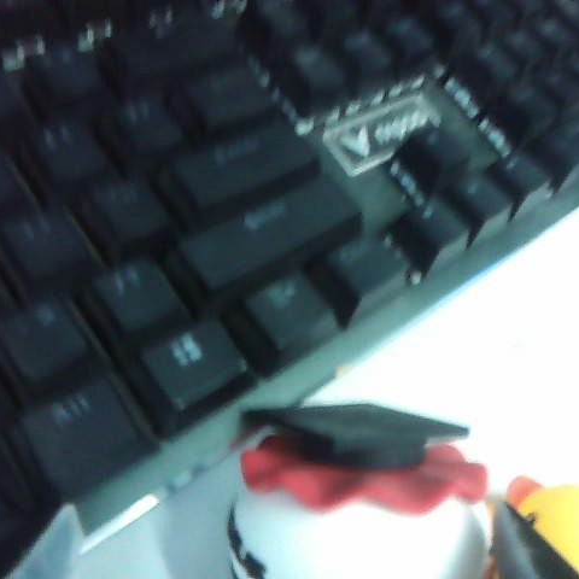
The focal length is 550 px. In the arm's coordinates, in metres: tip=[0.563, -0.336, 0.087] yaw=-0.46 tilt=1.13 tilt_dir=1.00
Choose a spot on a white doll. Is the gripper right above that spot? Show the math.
White doll: at (354, 513)
Going straight down, the gripper lands at: (275, 516)
Offset right in the picture ≈ 0.013 m
Offset up in the picture ≈ 0.001 m
Picture right, in the arm's axes = (cos(yaw), sin(yaw)) = (cos(-0.46), sin(-0.46)) = (0.896, -0.444)
Picture up, in the arm's axes = (-sin(yaw), cos(yaw)) = (0.444, 0.896)
Move = offset right * picture right + offset up * picture up = 0.013 * (0.896, -0.444) + 0.001 * (0.444, 0.896) = (0.012, -0.005) m
Goal = tip + move = (0.563, -0.336) + (0.012, -0.005) = (0.575, -0.341) m
Distance to move = sqrt(0.012^2 + (-0.005)^2) = 0.013 m
Lined up (within 0.02 m)? 0.013 < 0.02, so yes
